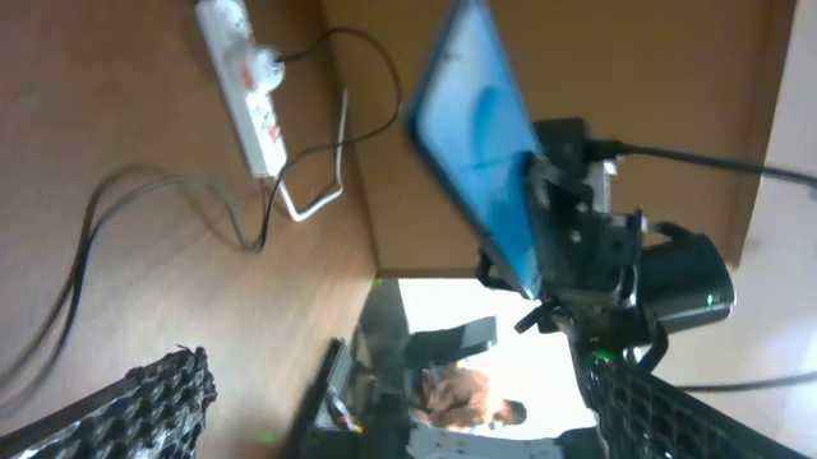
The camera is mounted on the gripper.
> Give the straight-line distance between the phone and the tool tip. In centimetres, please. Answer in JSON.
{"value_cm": 10.2}
